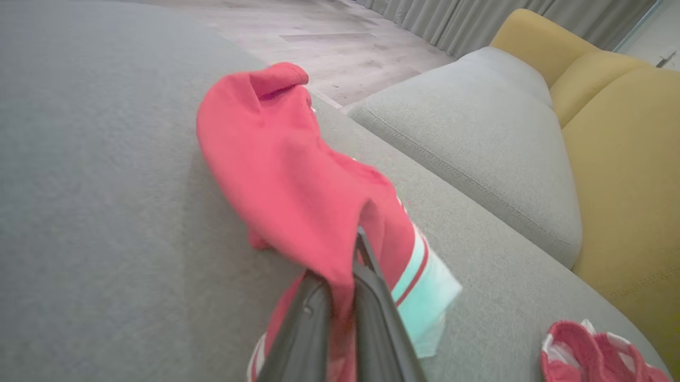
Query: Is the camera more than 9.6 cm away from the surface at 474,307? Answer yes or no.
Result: yes
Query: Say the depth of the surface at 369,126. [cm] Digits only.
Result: 54.1
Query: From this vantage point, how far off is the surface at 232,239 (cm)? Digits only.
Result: 19.6
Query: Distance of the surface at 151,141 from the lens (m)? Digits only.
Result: 0.231
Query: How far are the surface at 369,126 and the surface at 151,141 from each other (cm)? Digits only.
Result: 40.3
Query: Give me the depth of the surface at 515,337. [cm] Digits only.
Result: 22.6
